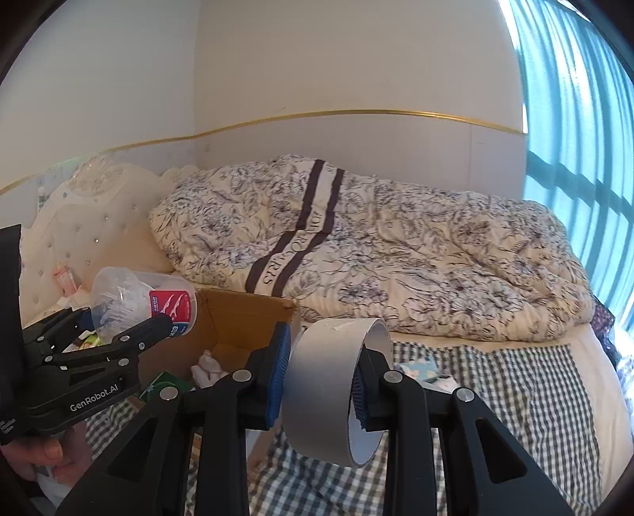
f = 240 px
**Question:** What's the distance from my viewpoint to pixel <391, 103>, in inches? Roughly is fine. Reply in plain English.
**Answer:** Pixel <391, 103> sits about 38 inches away.

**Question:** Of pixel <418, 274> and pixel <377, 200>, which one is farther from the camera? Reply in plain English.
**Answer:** Pixel <377, 200>, it's more distant.

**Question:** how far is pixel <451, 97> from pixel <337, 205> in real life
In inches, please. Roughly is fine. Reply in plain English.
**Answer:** ~33 inches

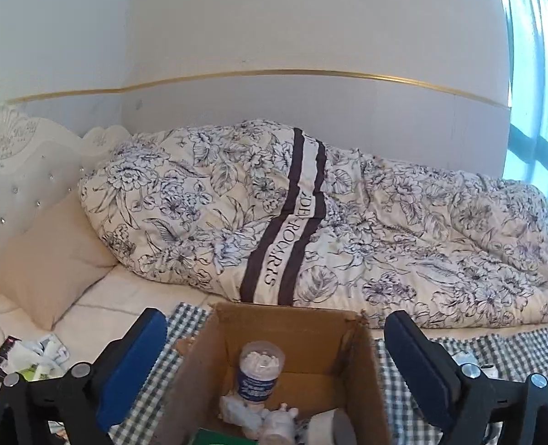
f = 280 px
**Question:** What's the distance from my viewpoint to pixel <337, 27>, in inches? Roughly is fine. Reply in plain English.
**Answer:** Pixel <337, 27> sits about 40 inches away.

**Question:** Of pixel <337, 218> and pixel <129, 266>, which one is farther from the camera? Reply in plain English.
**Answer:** Pixel <337, 218>, it's more distant.

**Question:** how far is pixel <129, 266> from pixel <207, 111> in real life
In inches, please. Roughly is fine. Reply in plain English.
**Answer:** ~35 inches

